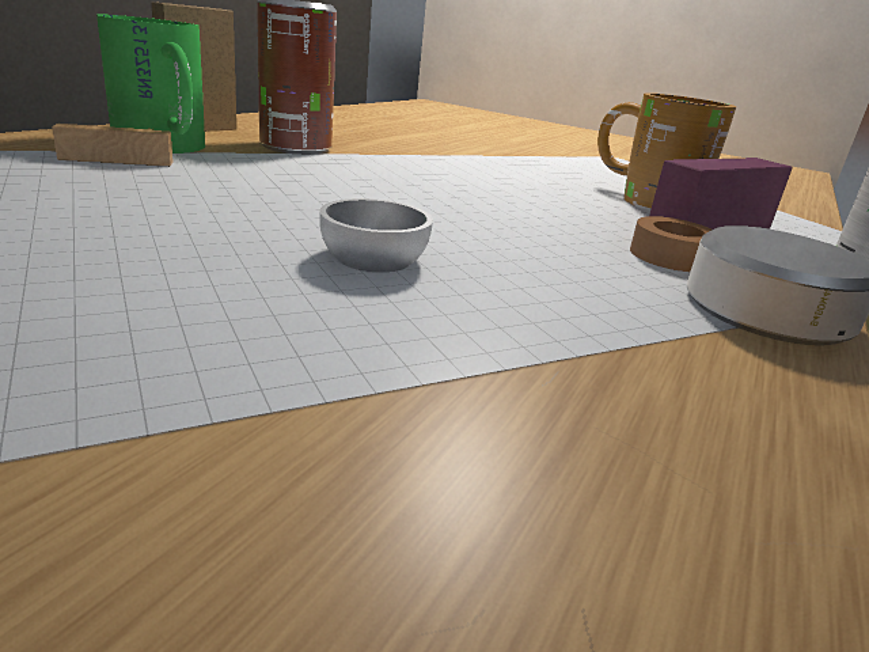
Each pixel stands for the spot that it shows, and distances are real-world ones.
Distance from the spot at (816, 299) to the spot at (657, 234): 10.9 cm
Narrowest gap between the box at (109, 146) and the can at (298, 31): 9.9 cm
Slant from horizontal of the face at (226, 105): 90°
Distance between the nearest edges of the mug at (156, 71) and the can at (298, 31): 4.7 cm
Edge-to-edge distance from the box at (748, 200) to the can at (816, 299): 6.1 cm
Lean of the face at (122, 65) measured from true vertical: 0°
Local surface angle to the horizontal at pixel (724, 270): 90°
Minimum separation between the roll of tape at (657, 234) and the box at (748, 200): 0.4 cm
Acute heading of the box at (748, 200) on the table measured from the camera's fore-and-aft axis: 53°
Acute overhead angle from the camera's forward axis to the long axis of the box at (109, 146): 75°
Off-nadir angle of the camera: 64°
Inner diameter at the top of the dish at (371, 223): 5.3 cm
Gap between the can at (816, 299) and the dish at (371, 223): 14.2 cm
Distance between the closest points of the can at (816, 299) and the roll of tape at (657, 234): 1.2 cm
